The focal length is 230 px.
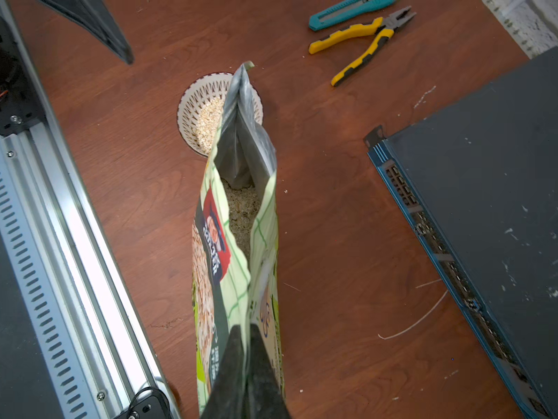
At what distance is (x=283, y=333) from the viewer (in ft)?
1.062

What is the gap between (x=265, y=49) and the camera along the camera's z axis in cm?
38.5

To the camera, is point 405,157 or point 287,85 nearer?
point 405,157

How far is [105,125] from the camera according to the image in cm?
33.0

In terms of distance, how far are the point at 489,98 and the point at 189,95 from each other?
415 millimetres

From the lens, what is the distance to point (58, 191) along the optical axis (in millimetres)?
306

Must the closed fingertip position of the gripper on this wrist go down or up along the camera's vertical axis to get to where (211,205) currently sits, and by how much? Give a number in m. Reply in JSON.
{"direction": "up", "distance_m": 0.051}

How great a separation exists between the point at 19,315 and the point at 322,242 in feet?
1.412

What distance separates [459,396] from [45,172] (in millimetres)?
646

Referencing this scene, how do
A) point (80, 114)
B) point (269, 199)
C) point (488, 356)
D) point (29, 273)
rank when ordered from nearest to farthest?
point (269, 199)
point (29, 273)
point (80, 114)
point (488, 356)

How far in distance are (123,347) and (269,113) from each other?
0.377 metres

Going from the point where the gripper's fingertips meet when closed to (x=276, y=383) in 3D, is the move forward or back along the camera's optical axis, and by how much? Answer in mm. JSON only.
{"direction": "back", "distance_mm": 29}

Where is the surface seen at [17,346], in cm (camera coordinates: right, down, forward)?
(-35.1, 17.2, 27.0)

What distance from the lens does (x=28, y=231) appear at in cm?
29.1

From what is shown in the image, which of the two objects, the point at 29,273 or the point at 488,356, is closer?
the point at 29,273

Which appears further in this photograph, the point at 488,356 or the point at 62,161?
the point at 488,356

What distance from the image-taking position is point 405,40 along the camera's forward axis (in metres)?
0.422

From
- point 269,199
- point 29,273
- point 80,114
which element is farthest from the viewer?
point 80,114

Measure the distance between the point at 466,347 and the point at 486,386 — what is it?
47 millimetres

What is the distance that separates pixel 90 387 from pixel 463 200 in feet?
1.761

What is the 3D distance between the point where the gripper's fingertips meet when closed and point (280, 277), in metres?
0.243

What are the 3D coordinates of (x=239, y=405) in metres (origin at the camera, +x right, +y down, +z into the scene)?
(-0.011, 0.047, 0.060)

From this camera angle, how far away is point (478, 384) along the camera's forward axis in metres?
0.351

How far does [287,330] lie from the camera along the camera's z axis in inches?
12.80

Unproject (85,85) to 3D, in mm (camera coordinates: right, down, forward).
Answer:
(-312, -187, 334)

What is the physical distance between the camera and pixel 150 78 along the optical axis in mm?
351

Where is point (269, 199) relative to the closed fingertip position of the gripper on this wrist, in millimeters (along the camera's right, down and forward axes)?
(8, -53, 9)
